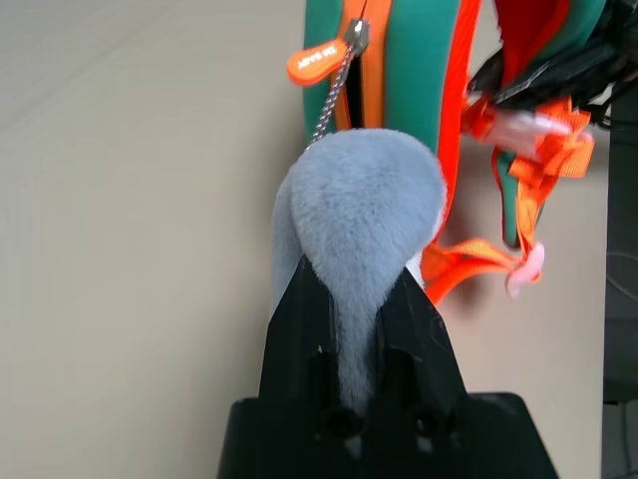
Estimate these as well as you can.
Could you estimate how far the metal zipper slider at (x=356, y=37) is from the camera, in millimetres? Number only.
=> 163
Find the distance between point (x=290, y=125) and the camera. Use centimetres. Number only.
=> 40.7
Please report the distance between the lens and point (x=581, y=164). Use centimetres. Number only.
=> 24.0
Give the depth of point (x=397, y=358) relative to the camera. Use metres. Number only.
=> 0.080
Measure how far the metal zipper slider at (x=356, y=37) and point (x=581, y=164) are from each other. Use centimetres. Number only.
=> 16.8
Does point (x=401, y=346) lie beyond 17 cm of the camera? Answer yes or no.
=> No.
